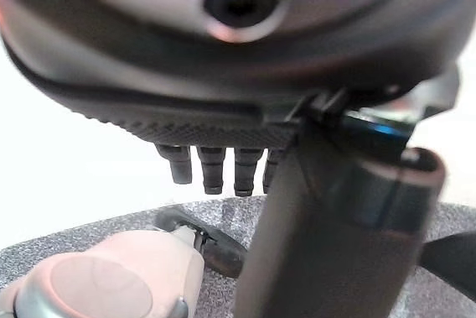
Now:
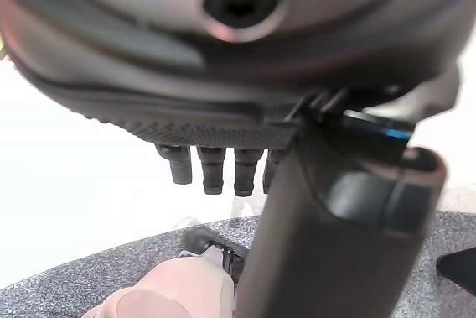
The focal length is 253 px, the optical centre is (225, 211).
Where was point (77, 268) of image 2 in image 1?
[35, 247]
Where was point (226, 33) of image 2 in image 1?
on the gripper
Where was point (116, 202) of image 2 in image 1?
[81, 177]
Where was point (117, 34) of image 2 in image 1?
on the gripper
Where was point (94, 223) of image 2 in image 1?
[55, 199]
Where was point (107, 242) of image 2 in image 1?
[70, 221]
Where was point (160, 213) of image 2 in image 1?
[130, 191]
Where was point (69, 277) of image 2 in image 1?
[25, 257]
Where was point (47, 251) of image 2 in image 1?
[2, 228]
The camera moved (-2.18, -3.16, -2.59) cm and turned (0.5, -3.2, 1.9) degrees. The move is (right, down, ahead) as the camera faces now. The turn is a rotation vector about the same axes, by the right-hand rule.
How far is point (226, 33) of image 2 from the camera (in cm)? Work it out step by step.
Same point in image 1: it moves with the camera, so can't triangulate
Estimated depth ≈ 4.5 cm
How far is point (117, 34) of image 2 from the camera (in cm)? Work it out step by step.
Same point in image 1: it moves with the camera, so can't triangulate
Estimated depth ≈ 4.4 cm
